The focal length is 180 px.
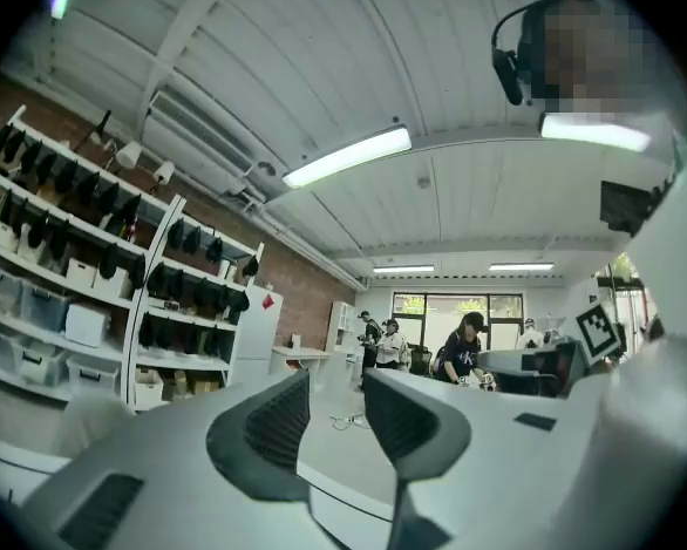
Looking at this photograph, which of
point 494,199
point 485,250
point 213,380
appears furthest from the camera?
point 485,250

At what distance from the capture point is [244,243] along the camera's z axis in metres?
2.559

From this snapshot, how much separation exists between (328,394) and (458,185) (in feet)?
13.706

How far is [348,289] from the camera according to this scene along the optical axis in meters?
5.345

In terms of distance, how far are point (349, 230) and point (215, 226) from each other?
2236 mm

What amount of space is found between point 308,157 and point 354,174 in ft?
1.898

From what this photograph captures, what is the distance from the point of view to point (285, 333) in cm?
322.5

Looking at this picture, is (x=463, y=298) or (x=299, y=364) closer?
(x=299, y=364)

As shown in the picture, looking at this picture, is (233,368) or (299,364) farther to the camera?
(299,364)

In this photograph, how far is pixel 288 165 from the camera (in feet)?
6.494

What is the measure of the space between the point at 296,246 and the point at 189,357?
7.959ft

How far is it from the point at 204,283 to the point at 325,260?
2500 millimetres

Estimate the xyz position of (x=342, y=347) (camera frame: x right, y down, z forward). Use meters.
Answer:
(-0.007, 1.999, 4.629)

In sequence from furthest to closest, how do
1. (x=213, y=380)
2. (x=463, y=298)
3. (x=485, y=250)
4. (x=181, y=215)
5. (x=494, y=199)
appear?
(x=463, y=298) > (x=485, y=250) > (x=494, y=199) > (x=213, y=380) > (x=181, y=215)

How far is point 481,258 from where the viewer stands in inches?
124.63

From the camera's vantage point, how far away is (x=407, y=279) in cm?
502.6

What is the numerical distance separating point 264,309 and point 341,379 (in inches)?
97.61

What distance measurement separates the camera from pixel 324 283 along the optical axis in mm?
4356

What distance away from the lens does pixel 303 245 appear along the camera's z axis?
3.131 metres

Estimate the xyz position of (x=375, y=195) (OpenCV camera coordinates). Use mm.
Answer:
(442, -1086, 2282)

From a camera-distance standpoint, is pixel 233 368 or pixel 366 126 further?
pixel 233 368

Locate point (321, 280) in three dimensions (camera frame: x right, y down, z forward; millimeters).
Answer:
(-527, 142, 4259)

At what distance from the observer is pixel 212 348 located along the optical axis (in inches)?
55.60
